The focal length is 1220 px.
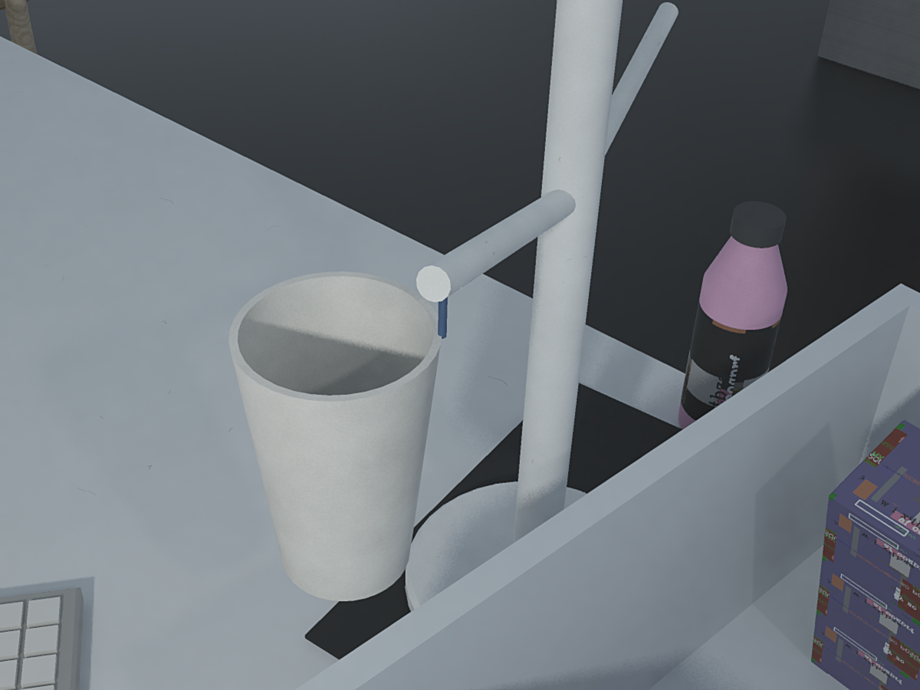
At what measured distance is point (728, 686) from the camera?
63.1cm

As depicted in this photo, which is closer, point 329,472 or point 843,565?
point 329,472

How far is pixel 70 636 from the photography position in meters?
0.634

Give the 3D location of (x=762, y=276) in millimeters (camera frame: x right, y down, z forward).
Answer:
(175, -40, 706)

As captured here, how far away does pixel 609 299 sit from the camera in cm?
210.7

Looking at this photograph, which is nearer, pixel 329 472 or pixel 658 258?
pixel 329 472

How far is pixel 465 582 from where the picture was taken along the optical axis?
1.525 ft

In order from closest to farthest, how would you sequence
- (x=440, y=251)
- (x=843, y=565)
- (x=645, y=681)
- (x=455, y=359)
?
1. (x=843, y=565)
2. (x=645, y=681)
3. (x=455, y=359)
4. (x=440, y=251)

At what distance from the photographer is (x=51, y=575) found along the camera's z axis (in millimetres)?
684

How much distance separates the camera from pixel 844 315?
2090mm

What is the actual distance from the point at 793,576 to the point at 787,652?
2.19 inches

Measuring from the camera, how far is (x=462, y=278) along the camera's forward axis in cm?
41.0

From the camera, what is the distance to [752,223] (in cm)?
69.3

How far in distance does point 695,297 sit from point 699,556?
1.573 m

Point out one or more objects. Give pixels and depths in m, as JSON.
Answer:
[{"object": "bottle", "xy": [737, 312], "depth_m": 0.715}]

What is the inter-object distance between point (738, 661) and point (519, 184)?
1825 mm

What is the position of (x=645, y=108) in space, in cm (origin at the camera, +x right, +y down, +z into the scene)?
(40.8, -51.9, 267.4)

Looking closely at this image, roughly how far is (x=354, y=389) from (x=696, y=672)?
10.90 inches
